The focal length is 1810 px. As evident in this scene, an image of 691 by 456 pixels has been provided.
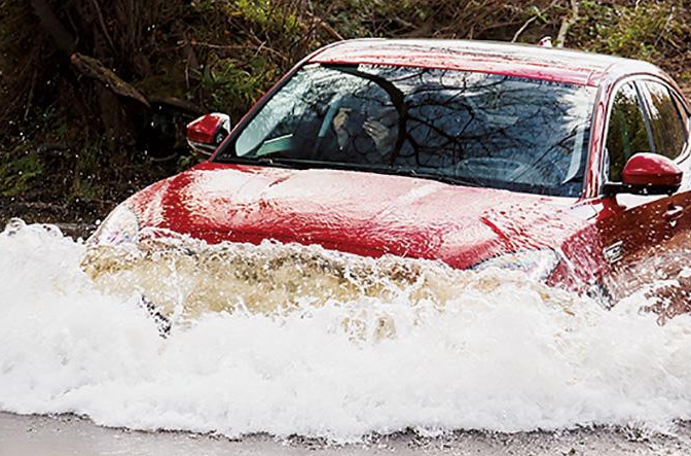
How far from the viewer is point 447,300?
757cm

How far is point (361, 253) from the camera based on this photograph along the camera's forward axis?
768cm

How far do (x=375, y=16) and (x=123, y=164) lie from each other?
5.58 m

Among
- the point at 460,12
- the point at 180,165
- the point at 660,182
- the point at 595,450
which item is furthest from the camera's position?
the point at 460,12

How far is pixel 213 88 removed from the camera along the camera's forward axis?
1721cm

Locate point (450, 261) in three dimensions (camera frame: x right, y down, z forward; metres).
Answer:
(0.44, 0.14, 7.62)

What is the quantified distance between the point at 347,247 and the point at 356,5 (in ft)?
47.8

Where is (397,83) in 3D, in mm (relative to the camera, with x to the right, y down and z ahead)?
(267, -738, 9297)

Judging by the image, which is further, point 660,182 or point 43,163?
point 43,163

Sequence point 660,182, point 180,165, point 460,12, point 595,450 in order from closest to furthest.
point 595,450
point 660,182
point 180,165
point 460,12

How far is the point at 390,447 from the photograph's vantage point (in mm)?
7108

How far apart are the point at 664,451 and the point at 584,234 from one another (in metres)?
1.27

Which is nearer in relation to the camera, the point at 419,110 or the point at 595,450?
the point at 595,450

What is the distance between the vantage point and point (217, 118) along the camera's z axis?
31.0 feet

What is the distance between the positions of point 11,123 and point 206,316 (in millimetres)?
11565

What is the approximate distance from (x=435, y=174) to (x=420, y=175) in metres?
0.08

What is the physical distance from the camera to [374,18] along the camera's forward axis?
22183mm

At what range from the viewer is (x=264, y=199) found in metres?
8.19

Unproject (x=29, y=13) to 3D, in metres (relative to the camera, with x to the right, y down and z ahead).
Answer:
(-3.13, -2.12, 18.23)

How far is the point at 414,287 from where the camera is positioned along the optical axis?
7.58 metres

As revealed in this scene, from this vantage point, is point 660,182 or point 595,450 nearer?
point 595,450

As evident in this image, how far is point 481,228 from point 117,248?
1.62 m

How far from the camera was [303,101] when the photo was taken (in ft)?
30.7
